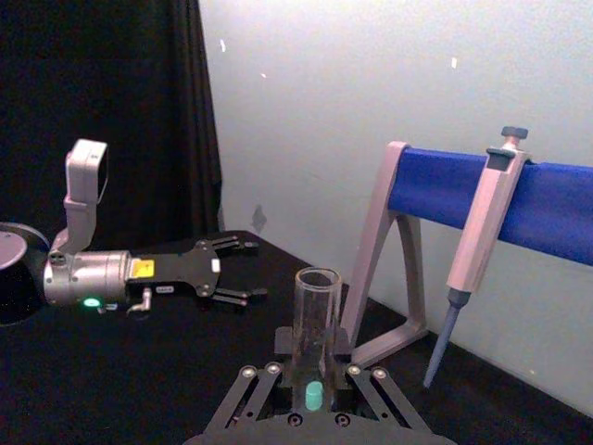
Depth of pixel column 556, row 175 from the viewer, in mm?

Roughly 274 mm.

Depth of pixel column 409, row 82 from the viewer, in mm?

Roughly 488 mm.

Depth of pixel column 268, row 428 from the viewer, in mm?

Roughly 98 mm.

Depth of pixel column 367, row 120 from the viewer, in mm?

Roughly 559 mm.

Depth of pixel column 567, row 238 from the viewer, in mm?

Roughly 264 mm.

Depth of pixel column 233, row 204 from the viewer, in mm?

Roughly 988 mm.

